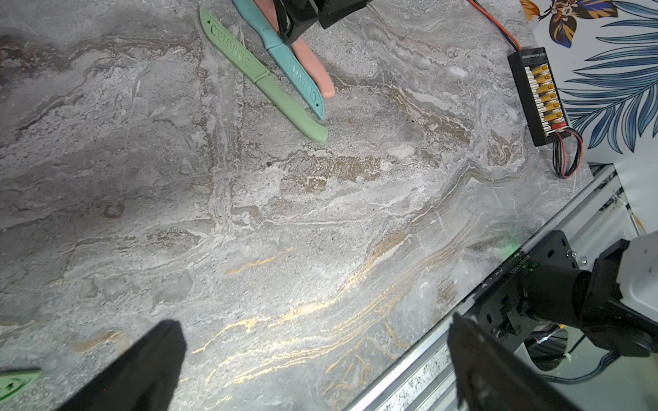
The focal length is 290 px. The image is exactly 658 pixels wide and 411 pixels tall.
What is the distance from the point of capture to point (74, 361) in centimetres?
21.6

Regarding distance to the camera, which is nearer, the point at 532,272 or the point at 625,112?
the point at 532,272

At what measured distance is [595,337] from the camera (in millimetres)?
323

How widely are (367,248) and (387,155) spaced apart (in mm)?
104

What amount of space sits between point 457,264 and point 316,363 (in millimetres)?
201

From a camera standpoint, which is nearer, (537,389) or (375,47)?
(537,389)

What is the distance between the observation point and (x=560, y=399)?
0.220 feet

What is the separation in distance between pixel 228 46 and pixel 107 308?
23.5 centimetres

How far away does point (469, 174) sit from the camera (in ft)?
1.269

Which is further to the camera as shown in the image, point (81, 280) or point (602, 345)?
point (602, 345)

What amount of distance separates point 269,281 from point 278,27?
23.3 centimetres

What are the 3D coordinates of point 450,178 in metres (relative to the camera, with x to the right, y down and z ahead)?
(0.155, -0.035, 0.374)

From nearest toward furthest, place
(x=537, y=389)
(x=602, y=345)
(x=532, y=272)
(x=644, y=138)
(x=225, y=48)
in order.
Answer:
1. (x=537, y=389)
2. (x=225, y=48)
3. (x=602, y=345)
4. (x=532, y=272)
5. (x=644, y=138)

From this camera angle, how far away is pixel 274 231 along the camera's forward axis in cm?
28.0

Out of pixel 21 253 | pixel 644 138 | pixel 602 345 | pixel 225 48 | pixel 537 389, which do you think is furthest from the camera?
pixel 644 138

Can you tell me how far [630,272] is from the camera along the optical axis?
0.956 feet

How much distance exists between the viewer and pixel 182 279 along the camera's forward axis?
246 millimetres

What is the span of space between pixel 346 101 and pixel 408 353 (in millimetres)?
270

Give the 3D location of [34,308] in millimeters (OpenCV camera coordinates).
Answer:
(-212, 69, 207)

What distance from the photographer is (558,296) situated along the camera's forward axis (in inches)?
13.99

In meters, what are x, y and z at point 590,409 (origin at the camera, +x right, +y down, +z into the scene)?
(0.330, 0.239, 0.405)

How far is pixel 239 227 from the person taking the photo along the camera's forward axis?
0.874ft

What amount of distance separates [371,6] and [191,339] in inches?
15.35
